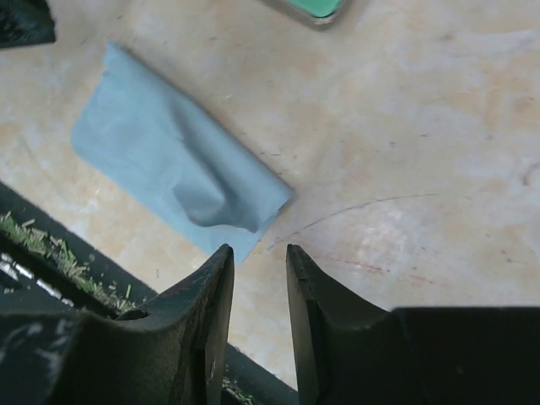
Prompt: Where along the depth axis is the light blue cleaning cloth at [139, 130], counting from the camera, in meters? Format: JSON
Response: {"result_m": 0.200}

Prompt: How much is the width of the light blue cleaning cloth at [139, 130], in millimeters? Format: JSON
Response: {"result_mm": 69}

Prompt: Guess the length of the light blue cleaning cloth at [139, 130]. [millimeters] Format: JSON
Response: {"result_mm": 135}

